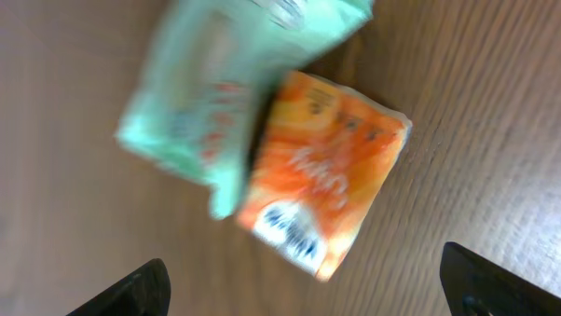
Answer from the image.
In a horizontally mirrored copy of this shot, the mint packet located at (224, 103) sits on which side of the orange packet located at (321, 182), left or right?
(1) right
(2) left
(1) right
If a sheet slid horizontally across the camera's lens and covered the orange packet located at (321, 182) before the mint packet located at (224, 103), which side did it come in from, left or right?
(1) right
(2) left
(1) right
